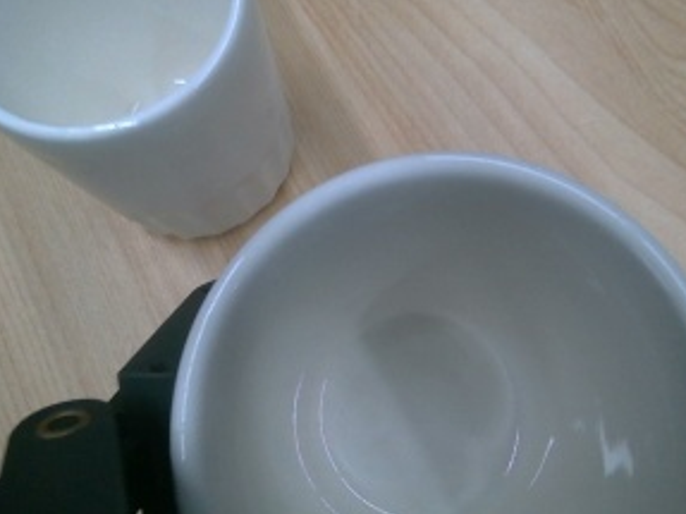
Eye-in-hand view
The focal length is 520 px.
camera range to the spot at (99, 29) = 138mm
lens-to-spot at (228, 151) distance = 122mm
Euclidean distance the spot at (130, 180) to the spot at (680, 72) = 177mm
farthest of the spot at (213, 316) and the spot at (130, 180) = The spot at (130, 180)
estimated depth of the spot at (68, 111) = 137mm
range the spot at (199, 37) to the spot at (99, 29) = 25mm
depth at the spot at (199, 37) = 149mm
